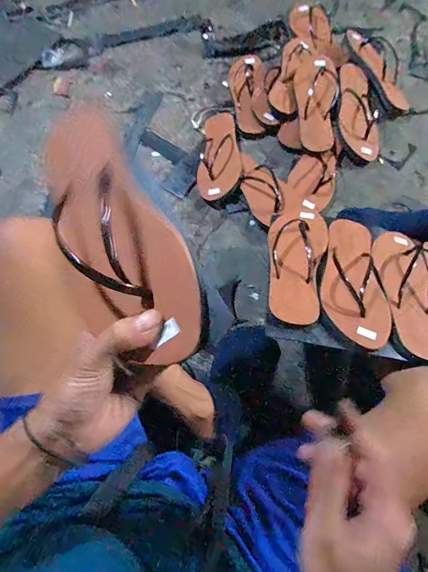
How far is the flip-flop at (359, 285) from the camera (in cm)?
51.8
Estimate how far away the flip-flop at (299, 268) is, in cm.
53.4
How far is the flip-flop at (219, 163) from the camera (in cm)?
76.1
